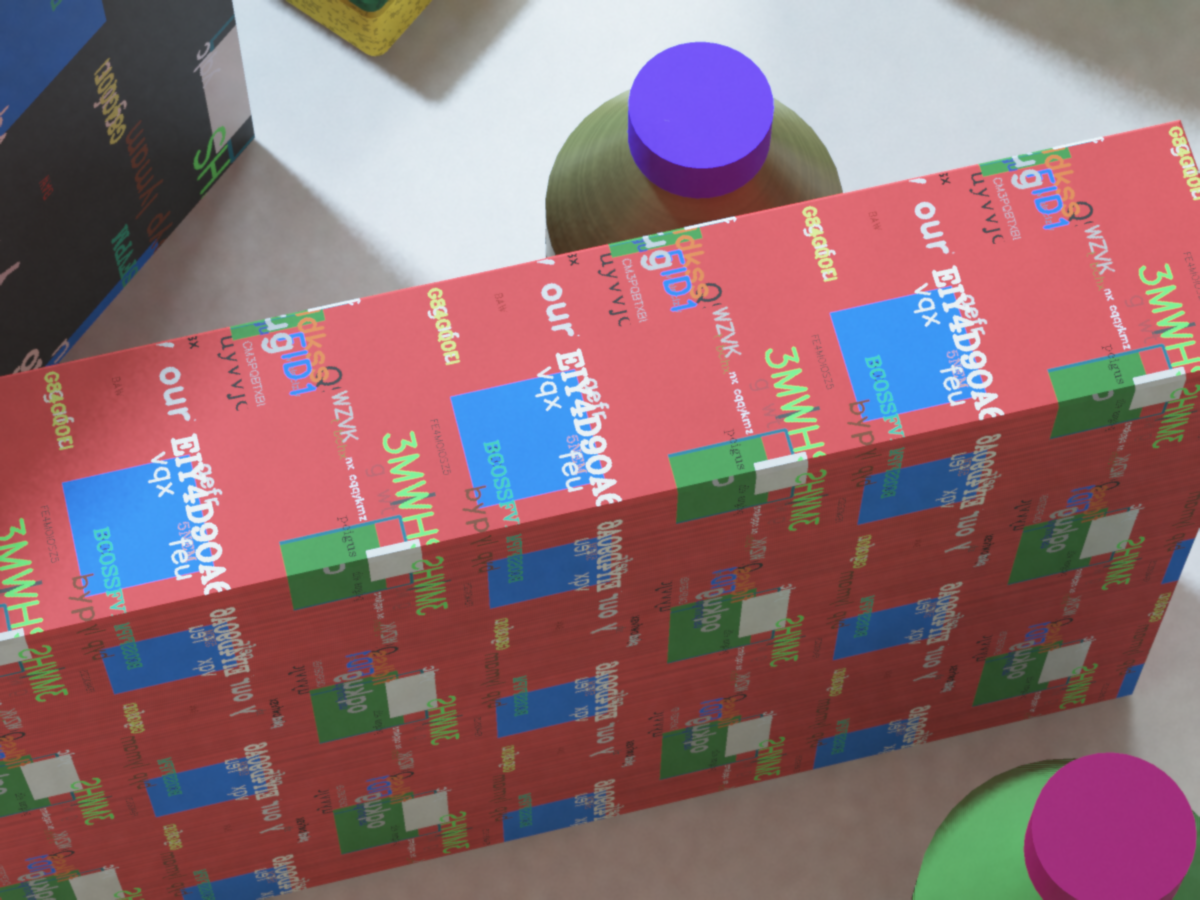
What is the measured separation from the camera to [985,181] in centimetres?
68.7

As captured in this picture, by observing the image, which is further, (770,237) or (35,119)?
(35,119)

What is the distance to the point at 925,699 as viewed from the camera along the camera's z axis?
0.80 metres

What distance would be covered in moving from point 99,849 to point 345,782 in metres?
0.05

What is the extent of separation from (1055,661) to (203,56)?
244mm

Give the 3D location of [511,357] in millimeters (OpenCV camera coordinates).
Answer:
(-17, -17, 671)

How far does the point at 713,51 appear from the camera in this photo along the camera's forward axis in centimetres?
74.0

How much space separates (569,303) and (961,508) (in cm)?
9.1

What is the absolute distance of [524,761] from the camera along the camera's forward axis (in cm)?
77.4

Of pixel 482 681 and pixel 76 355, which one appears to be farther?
pixel 76 355

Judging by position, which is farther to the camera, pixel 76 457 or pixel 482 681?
pixel 482 681

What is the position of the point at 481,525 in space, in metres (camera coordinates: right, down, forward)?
(-0.022, 0.014, 0.657)

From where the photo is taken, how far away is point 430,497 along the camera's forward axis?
2.162ft

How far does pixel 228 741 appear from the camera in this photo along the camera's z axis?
719 millimetres

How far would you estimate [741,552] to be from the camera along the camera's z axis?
0.69 meters

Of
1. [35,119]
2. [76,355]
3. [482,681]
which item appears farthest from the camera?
[76,355]

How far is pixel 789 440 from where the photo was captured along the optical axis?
66.4cm

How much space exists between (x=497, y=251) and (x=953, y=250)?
224 mm

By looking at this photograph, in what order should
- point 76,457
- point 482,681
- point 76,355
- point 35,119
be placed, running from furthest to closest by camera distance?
point 76,355, point 35,119, point 482,681, point 76,457

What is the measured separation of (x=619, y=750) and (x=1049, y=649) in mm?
99

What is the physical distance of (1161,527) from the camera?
0.74 meters

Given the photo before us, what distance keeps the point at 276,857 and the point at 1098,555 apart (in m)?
0.19

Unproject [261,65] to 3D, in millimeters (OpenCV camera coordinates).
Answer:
(-86, -98, 906)
